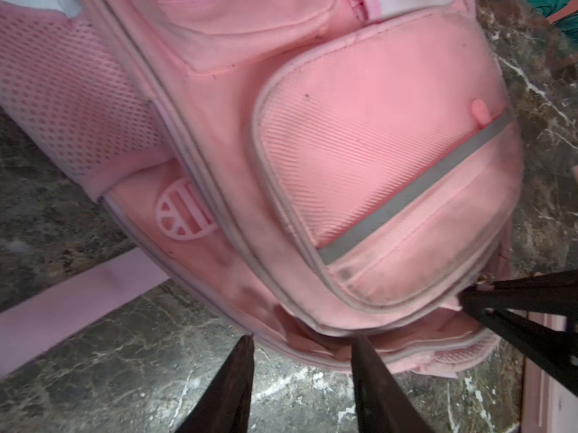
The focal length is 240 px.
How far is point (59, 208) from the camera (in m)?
0.137
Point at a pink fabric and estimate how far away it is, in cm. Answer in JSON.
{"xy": [101, 287], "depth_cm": 14.2}
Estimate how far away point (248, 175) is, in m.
0.102
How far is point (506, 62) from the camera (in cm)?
36.4
